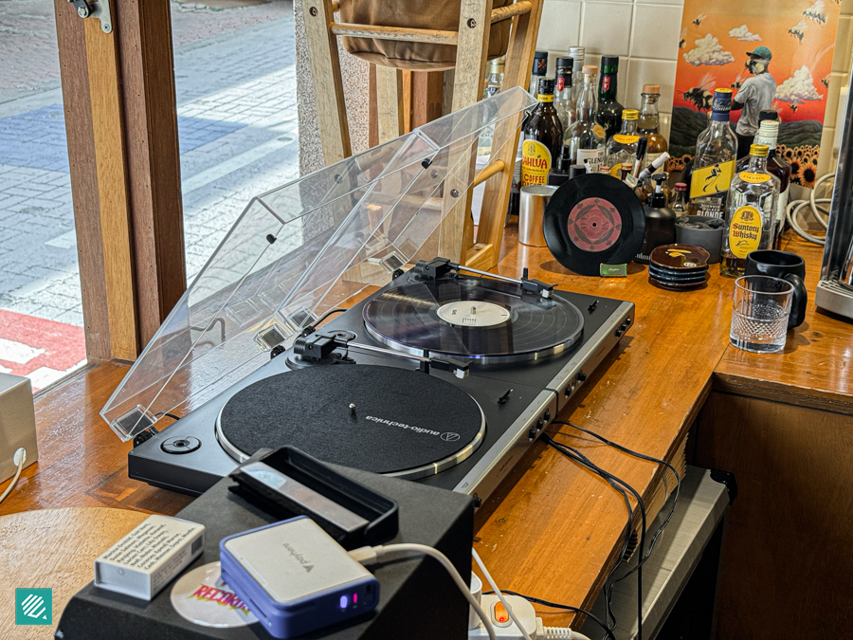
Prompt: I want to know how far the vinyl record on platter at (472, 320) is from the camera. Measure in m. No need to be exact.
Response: 1.82 m

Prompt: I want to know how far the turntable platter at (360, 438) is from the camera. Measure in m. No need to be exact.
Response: 1.49 m

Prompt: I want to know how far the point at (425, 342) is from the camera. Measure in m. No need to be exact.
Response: 1.75 m

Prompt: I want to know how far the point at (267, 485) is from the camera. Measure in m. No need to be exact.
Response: 1.19 m

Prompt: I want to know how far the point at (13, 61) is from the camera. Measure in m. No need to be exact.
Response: 2.64 m

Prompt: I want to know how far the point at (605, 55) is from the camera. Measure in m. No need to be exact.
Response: 2.59 m

